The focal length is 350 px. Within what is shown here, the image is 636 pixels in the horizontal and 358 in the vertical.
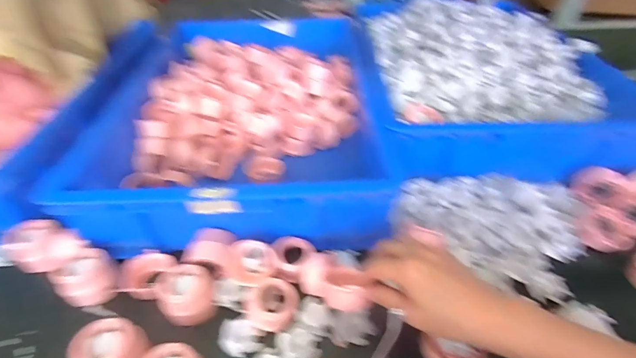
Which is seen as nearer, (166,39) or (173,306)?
(173,306)

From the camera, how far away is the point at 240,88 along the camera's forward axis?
0.63 m

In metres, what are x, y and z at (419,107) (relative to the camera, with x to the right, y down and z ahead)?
(0.149, -0.105, 0.508)

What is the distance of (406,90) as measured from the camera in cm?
57.2

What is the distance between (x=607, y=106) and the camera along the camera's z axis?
553 mm

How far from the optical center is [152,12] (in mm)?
885

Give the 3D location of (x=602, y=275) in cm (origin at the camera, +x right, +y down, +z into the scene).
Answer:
(35.1, 11.8, 43.2)

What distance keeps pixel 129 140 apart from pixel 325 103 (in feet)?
1.10

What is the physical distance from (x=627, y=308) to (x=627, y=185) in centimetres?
17.5

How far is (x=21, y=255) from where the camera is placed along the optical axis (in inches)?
16.91

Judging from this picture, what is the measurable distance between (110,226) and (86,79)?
33.8 cm

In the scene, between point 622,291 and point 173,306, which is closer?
point 173,306

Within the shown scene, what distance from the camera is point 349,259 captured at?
1.468 feet

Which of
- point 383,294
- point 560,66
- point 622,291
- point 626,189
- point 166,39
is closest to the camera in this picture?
point 383,294

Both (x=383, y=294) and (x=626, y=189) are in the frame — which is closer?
(x=383, y=294)

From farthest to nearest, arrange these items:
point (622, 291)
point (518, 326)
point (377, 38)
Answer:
1. point (377, 38)
2. point (622, 291)
3. point (518, 326)

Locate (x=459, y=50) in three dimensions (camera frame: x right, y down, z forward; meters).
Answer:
(0.231, -0.211, 0.563)

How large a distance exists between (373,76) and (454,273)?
0.40 m

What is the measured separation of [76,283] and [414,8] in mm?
752

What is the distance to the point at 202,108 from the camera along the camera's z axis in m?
0.59

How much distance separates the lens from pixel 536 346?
0.875 feet

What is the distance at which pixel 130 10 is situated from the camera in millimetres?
791

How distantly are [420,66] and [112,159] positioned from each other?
513mm
